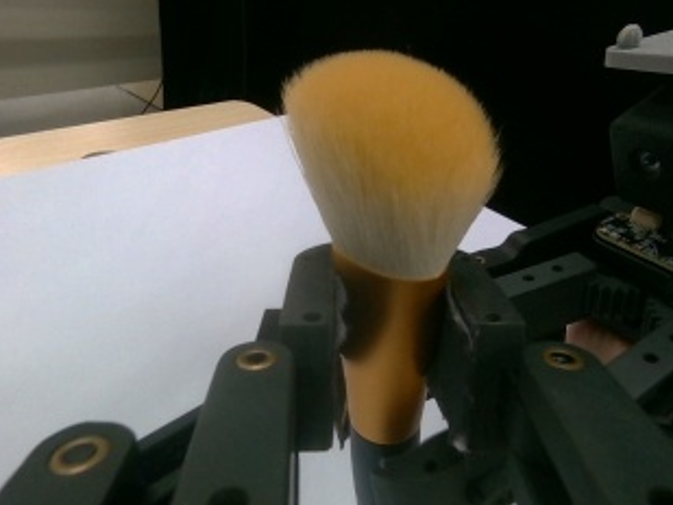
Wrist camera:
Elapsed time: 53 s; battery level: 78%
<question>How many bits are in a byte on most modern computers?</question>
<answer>There are eight bits in a byte.</answer>
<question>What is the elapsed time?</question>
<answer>The elapsed time is 53 seconds.</answer>
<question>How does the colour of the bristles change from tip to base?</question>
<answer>Orange fading to white</answer>
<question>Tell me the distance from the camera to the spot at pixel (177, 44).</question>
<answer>around 127.6 cm</answer>
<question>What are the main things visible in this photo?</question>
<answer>Brush, gripper, white sheet, wooden surface</answer>
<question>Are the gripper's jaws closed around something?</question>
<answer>Yes, the jaws are holding something between them.</answer>
